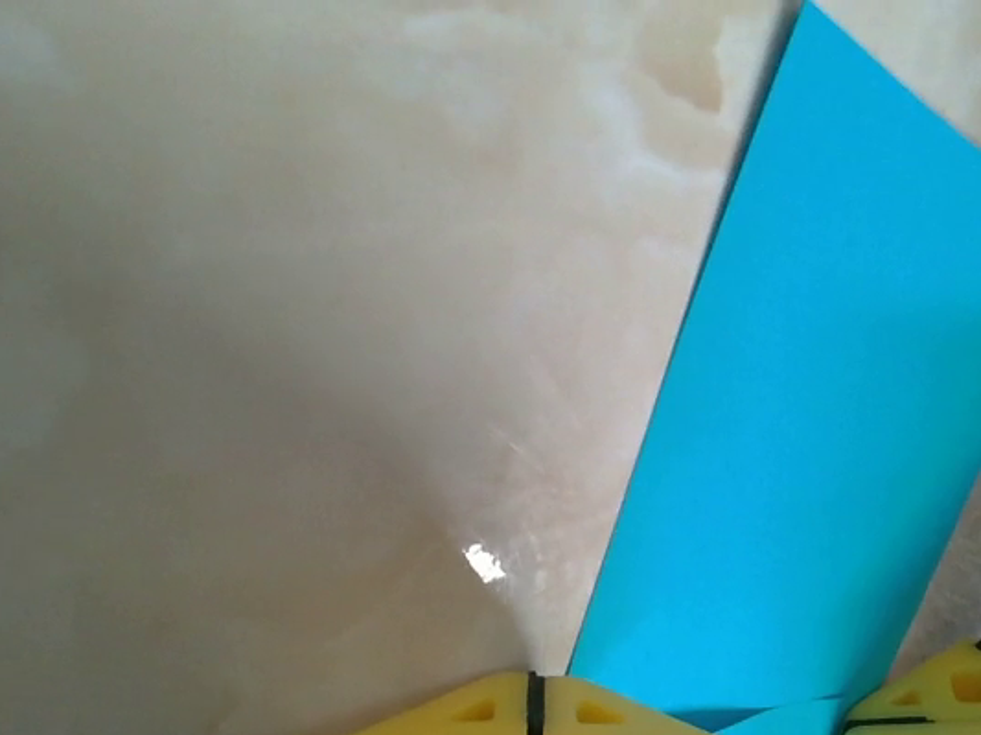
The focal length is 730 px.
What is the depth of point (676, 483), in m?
0.101
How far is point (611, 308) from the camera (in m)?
0.085
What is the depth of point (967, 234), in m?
0.127
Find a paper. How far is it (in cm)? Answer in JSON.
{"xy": [884, 280], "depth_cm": 11.6}
